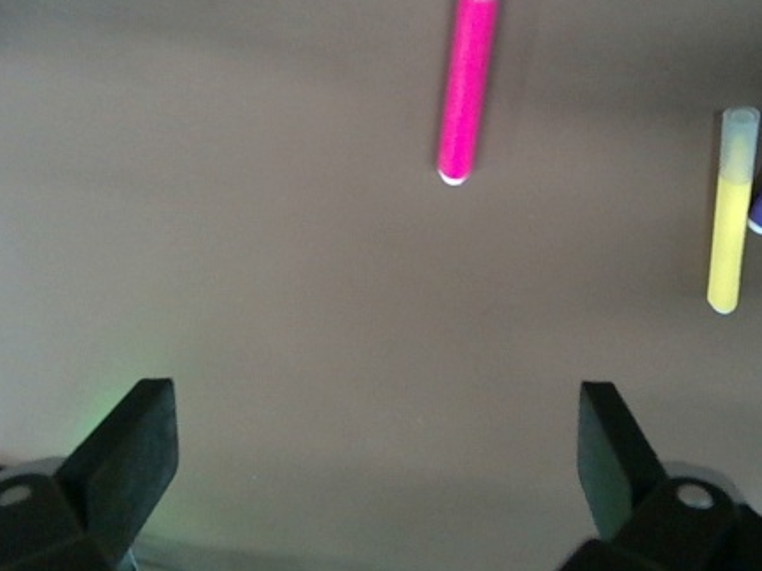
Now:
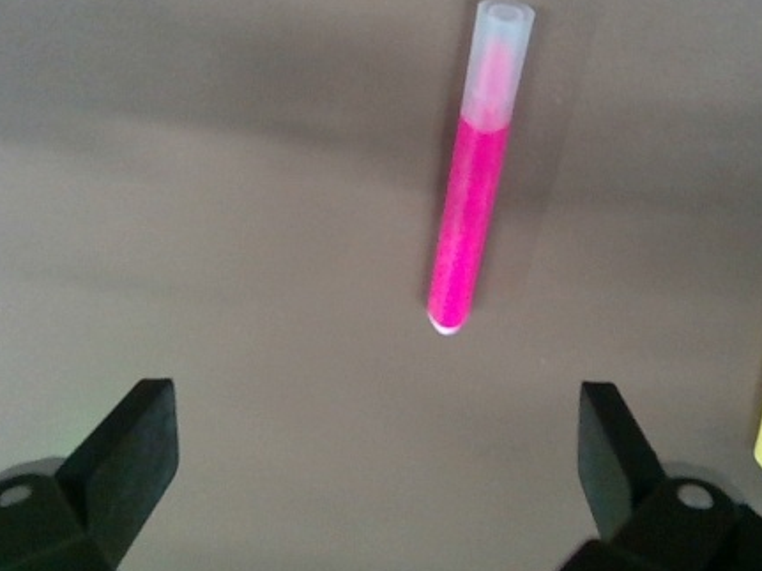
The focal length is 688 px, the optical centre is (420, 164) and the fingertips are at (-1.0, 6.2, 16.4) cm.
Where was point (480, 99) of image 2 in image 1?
out of view
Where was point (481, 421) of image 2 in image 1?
[484, 271]
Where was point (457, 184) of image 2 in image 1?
[459, 48]
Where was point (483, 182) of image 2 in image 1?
[479, 45]
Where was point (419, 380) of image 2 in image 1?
[432, 233]
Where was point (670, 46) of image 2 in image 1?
out of view
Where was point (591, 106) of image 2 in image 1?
out of view
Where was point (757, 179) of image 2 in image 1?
[687, 41]
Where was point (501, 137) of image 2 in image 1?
[491, 7]
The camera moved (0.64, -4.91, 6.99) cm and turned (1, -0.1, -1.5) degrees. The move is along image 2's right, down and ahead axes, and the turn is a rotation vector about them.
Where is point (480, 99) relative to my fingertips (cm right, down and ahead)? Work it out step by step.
In image 1: out of view, so can't triangulate
Depth by eye: about 19.9 cm
Right of the camera = (x - centre x) * depth / focal length = (480 - 420) * 19.9 / 688 = 1.7 cm
Down from the camera = (y - centre y) * depth / focal length = (99 - 164) * 19.9 / 688 = -1.9 cm
From the fingertips = (right, down, depth) - fingertips = (1.7, -1.9, 19.9) - (-1.0, 6.2, 16.4) = (2.7, -8.1, 3.5) cm
Would closing now pinch that exact spot? no
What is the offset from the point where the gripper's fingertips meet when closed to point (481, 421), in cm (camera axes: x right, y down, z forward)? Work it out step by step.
In image 1: (484, 271)
Lens distortion: small
Without the rotation = (484, 271) rotated by (-1, 0.1, 1.5) degrees = (482, 285)
Parallax in y = 285 - 421 = -136 px
Pixels from centre = 285 - 164 = 121 px
Depth = (focal length * move down - pixels from centre * move ahead) / parallax = (688 * (-4.91) - 121 * 6.99) / (-136) = (-3378.08 - 845.79) / (-136) = -4223.87 / (-136) = 31.1 cm
Right of the camera = (x - centre x) * depth / focal length = (481 - 420) * 31.1 / 688 = 2.8 cm
Down from the camera = (y - centre y) * depth / focal length = (421 - 164) * 31.1 / 688 = 11.6 cm
From the fingertips = (right, down, depth) - fingertips = (2.8, 11.6, 31.1) - (-1.0, 6.2, 16.4) = (3.8, 5.4, 14.7) cm
Would closing now pinch that exact spot? no
